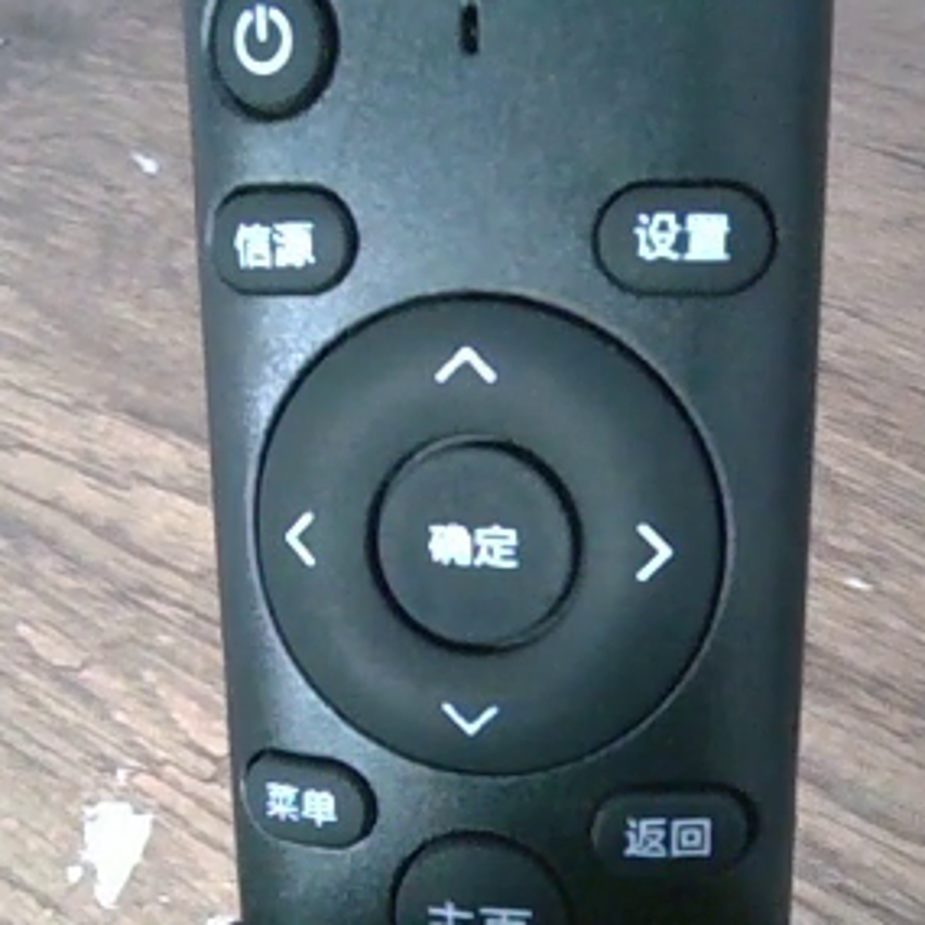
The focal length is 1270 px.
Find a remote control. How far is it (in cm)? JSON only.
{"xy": [511, 82], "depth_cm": 7.1}
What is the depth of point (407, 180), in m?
0.073
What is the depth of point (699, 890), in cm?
7.9
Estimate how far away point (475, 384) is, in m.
0.074
